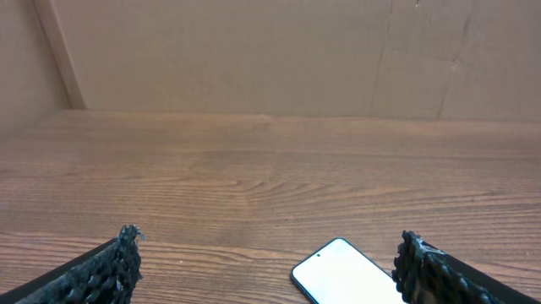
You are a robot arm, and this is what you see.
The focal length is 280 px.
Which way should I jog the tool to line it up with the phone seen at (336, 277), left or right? right
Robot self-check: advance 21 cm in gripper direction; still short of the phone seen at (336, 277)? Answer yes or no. no
